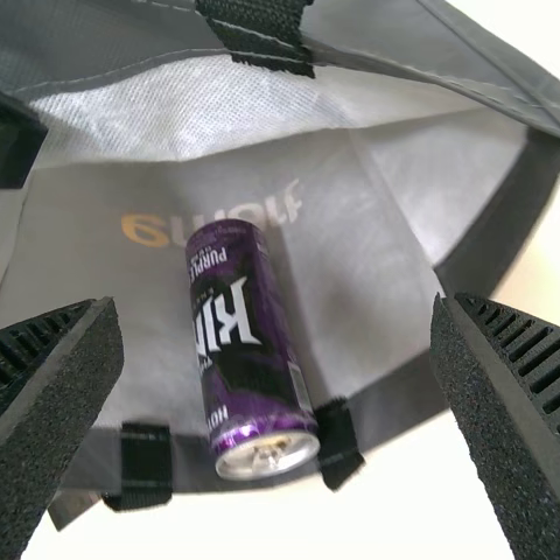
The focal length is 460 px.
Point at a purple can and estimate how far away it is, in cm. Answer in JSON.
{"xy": [247, 350], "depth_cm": 23.9}
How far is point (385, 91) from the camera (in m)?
0.150
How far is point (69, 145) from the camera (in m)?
0.146
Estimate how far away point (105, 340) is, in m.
0.106
